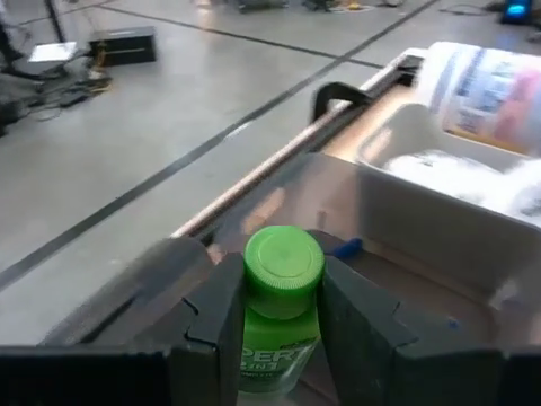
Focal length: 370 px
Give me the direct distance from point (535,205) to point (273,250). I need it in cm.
26 cm
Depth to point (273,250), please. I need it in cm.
9 cm
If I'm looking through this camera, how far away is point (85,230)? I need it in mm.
1535 mm
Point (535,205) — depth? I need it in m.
0.28 m
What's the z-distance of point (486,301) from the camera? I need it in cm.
30 cm
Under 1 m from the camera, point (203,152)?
nope
